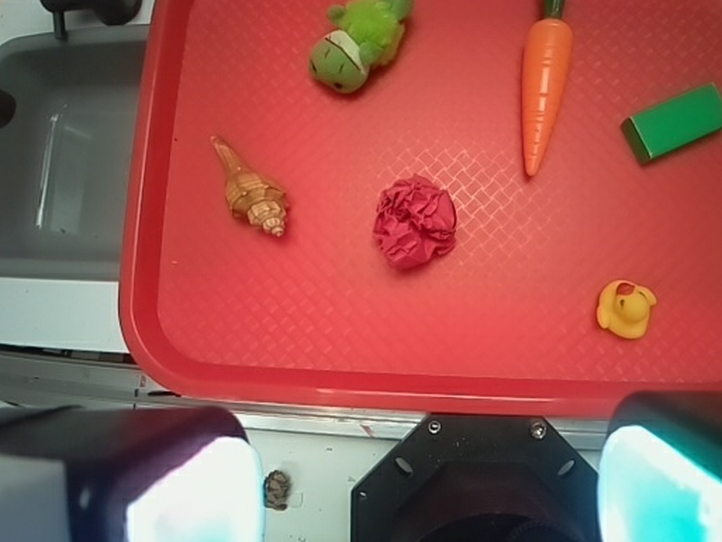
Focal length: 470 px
Measured side to side, is the crumpled red ball larger than 3.1 in?

Nope

Looking at the yellow duck, how wide is it? Report lengths in inches. Just the number.

1.1

Estimate how far from the lens the shell is. Report lengths in inches. Just the number.

10.4

How far off is the green block from whoever took this picture? Report lengths in inches. Just the number.

10.4

I'm wondering how far the orange carrot near x=545, y=72 is from the tray near x=452, y=334. Report lengths in inches. Just the number.

6.3

